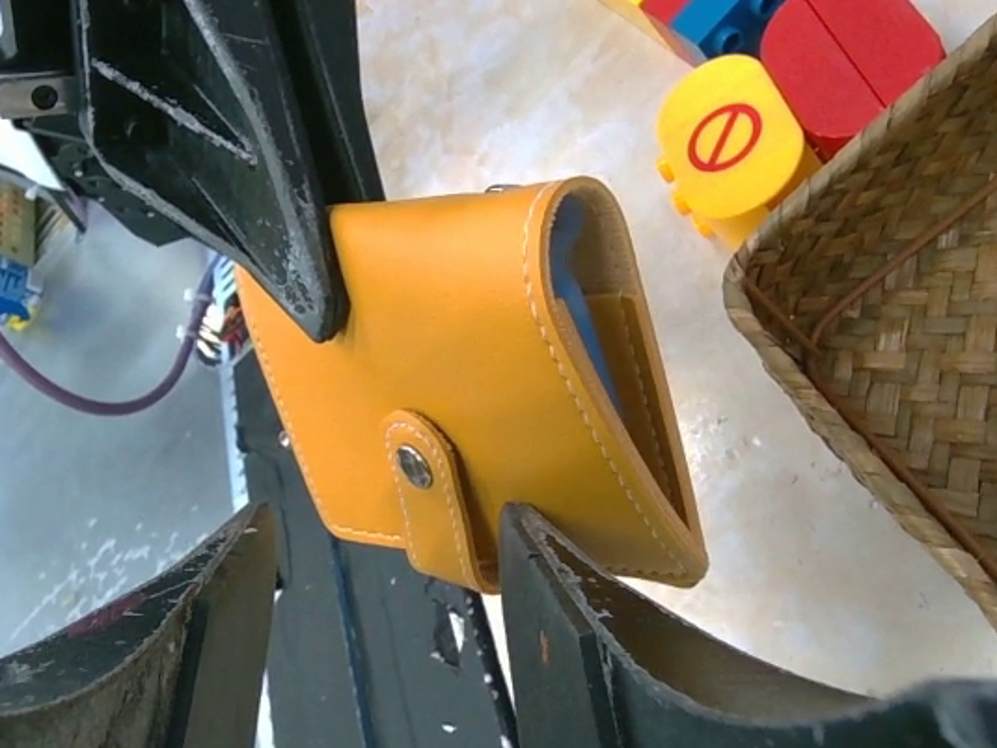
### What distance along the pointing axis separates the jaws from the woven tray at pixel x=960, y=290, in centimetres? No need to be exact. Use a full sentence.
Only counting the approach direction, the woven tray at pixel x=960, y=290 is forward of the fingertip plane by 9 centimetres.

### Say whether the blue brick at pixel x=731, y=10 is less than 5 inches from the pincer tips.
no

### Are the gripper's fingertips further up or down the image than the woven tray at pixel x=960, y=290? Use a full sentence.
In the image, the gripper's fingertips appear further down.

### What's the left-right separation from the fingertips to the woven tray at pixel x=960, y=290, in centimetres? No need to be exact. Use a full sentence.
Laterally, the woven tray at pixel x=960, y=290 lies away from the gripper tips by 16 centimetres right.

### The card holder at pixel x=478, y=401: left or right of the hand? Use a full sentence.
To reach the card holder at pixel x=478, y=401, the hand has to go right.

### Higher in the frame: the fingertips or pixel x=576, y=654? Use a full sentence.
In the frame, the fingertips appear higher than pixel x=576, y=654.

